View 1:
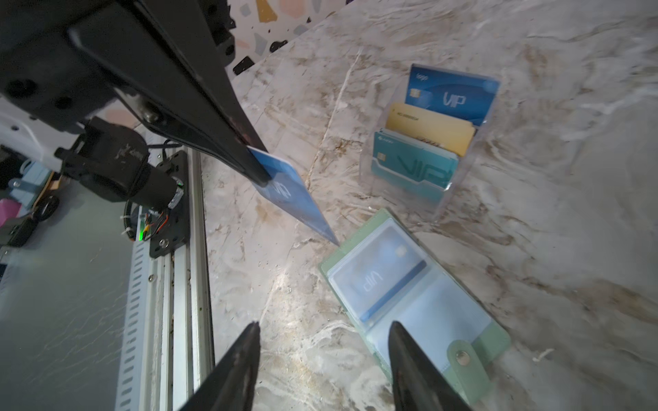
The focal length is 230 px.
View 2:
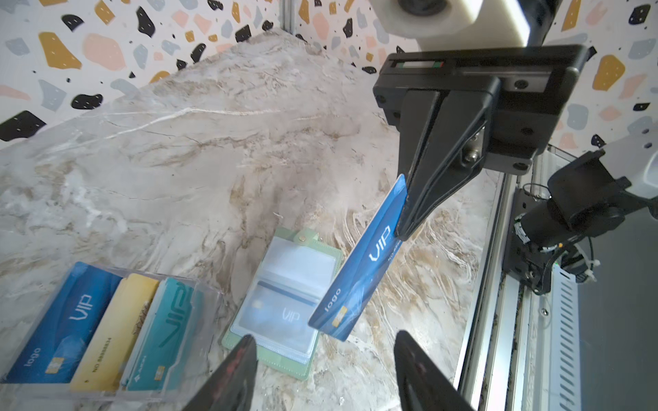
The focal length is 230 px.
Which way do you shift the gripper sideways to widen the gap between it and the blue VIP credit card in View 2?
right
